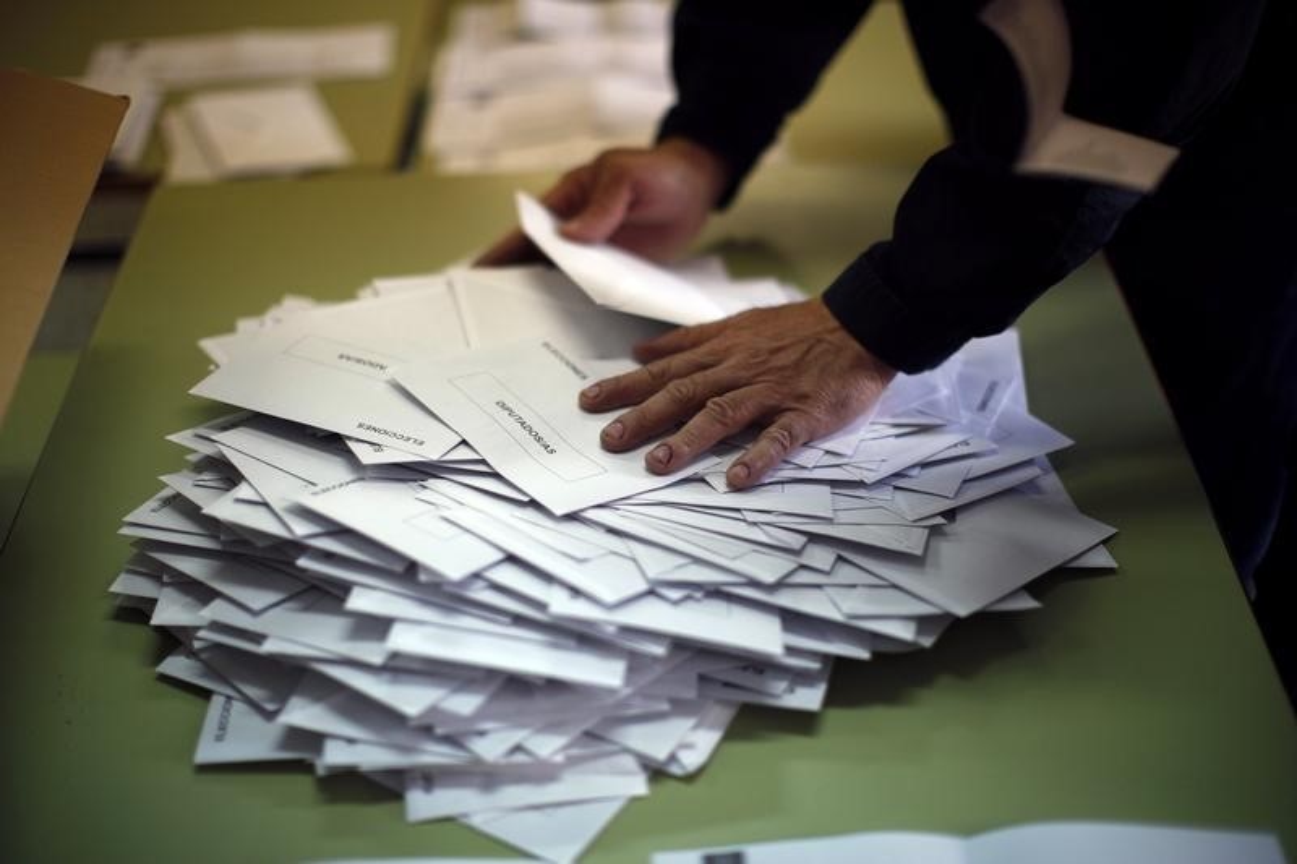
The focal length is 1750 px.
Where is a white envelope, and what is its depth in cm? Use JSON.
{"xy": [532, 425], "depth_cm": 92.1}
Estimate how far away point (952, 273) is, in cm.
91.8
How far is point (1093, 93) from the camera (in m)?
0.861
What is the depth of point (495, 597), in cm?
82.5
